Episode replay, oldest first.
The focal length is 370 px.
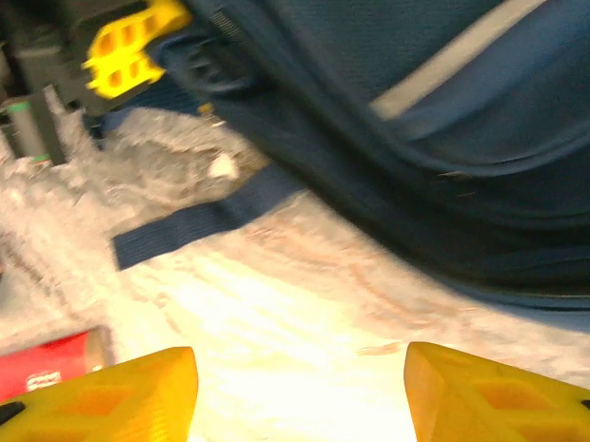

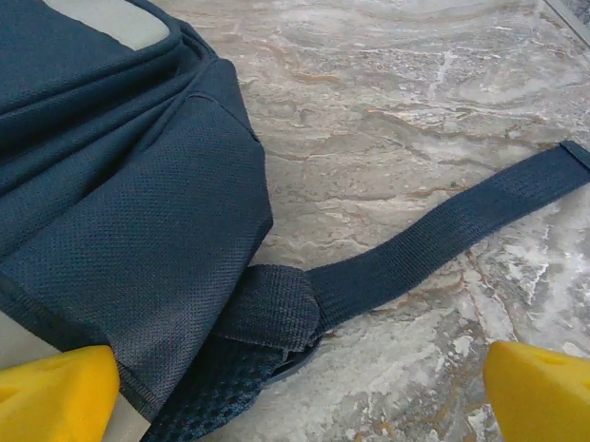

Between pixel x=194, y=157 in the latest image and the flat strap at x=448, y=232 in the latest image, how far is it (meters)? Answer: Roughly 0.104 m.
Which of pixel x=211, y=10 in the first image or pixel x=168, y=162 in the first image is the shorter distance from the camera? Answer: Pixel x=211, y=10 in the first image is in front.
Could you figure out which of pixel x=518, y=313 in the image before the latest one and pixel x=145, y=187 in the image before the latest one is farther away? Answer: Pixel x=145, y=187 in the image before the latest one is deeper.
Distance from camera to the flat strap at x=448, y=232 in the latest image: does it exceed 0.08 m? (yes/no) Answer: Yes.
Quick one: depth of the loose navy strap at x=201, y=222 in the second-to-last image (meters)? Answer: Maybe 0.246 m.
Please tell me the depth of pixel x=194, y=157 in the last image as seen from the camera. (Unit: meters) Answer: Roughly 0.115 m.
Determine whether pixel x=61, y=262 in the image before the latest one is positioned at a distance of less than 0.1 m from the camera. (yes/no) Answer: No.
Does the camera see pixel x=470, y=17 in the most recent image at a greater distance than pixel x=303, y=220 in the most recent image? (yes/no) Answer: Yes.
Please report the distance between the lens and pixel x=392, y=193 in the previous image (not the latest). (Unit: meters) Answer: I'd estimate 0.187 m.
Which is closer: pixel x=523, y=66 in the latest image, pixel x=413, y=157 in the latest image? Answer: The closer one is pixel x=413, y=157 in the latest image.
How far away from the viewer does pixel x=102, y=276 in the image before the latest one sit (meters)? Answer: Its depth is about 0.276 m.
